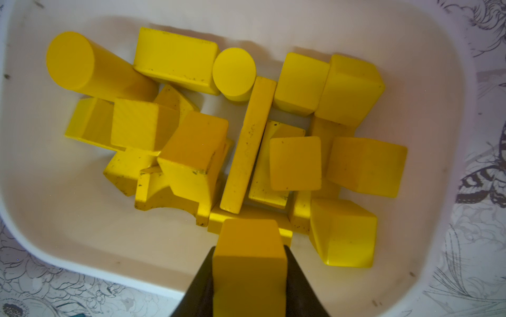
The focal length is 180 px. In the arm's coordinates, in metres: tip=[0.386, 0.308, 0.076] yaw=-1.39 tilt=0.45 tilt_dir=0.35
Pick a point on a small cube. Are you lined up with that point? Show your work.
Small cube: at (296, 153)
Where the gripper would land: (249, 256)
Gap right in the picture ≈ 0.027 m
Gap up in the picture ≈ 0.051 m
Picture right, in the arm's axes = (cos(yaw), sin(yaw)) = (cos(-1.39), sin(-1.39)) = (0.180, -0.984)
Picture up, in the arm's axes = (-sin(yaw), cos(yaw)) = (0.984, 0.180)
Move = gap right × picture right + gap up × picture up = 0.027 × (0.180, -0.984) + 0.051 × (0.984, 0.180) = (0.055, -0.017) m
Goal = tip + move = (0.386, 0.308) + (0.055, -0.017) = (0.441, 0.291) m
Distance to move = √(0.055² + (-0.017)²) = 0.058 m
Lined up (within 0.02 m)? 0.058 ≥ 0.02, so no
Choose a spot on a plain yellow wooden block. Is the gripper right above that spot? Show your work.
Plain yellow wooden block: at (176, 58)
Where the gripper would land: (249, 256)
Gap right in the picture ≈ -0.053 m
Gap up in the picture ≈ 0.111 m
Picture right, in the arm's axes = (cos(yaw), sin(yaw)) = (cos(-1.39), sin(-1.39)) = (0.180, -0.984)
Picture up, in the arm's axes = (-sin(yaw), cos(yaw)) = (0.984, 0.180)
Move = gap right × picture right + gap up × picture up = -0.053 × (0.180, -0.984) + 0.111 × (0.984, 0.180) = (0.100, 0.072) m
Goal = tip + move = (0.386, 0.308) + (0.100, 0.072) = (0.486, 0.380) m
Distance to move = √(0.100² + 0.072²) = 0.123 m
Lined up (within 0.02 m)? 0.123 ≥ 0.02, so no
